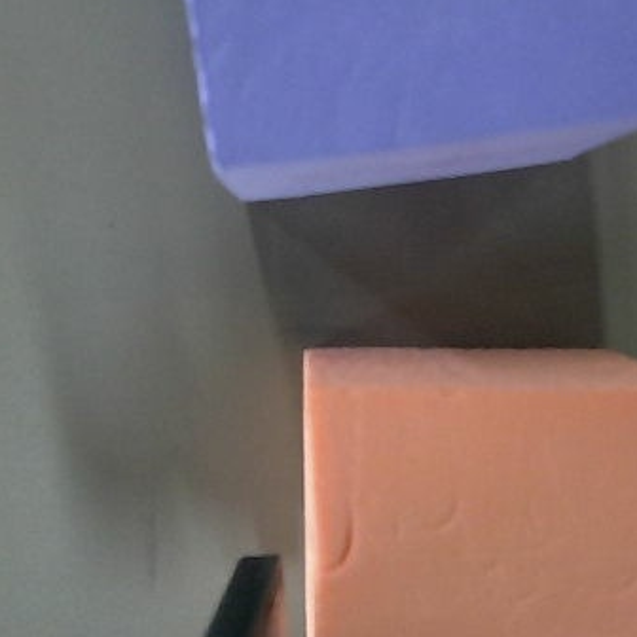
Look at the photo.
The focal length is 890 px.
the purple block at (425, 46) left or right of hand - left
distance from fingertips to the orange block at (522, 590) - 4 cm
